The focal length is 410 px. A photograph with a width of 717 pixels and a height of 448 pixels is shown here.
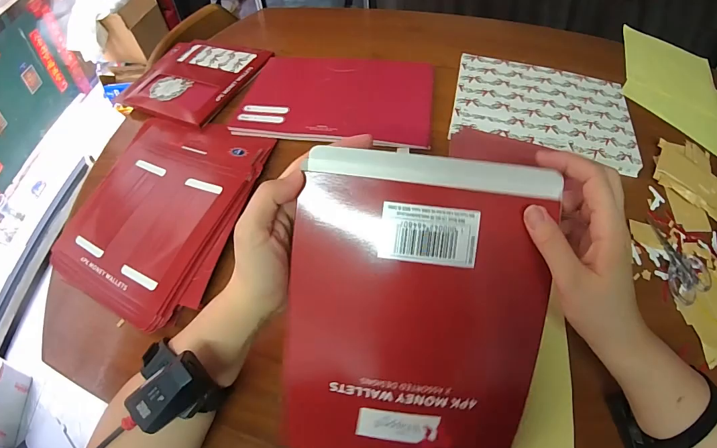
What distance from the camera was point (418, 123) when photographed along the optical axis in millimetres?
502

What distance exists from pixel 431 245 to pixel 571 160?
0.383 ft

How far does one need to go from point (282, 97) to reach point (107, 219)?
0.287 meters

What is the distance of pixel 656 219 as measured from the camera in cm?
40.1

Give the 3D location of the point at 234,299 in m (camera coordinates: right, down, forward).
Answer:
(-0.091, 0.057, 0.294)

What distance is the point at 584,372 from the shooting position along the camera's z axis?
32.5cm

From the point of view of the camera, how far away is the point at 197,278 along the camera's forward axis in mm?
398

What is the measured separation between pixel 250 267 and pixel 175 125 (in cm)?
34.9

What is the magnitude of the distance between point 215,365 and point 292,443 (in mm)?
97

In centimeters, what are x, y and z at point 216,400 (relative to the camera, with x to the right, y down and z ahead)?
(-11.2, 14.5, 29.7)

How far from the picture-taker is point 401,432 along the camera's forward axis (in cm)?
29.6

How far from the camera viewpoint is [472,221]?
28.8 cm

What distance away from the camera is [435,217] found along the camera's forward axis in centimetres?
29.0

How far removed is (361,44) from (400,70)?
0.347 ft

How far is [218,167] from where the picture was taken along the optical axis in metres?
0.477

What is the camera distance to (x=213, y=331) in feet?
0.947

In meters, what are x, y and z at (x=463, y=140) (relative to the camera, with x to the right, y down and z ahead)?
(0.121, -0.093, 0.455)
